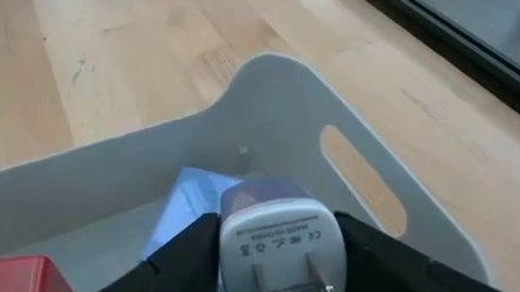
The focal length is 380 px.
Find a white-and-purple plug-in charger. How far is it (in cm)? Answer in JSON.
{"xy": [284, 258], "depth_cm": 8.7}
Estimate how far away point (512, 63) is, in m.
0.292
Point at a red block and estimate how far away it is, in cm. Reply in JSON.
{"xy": [22, 279], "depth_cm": 13.9}
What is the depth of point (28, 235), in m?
0.190
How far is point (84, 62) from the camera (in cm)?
30.0
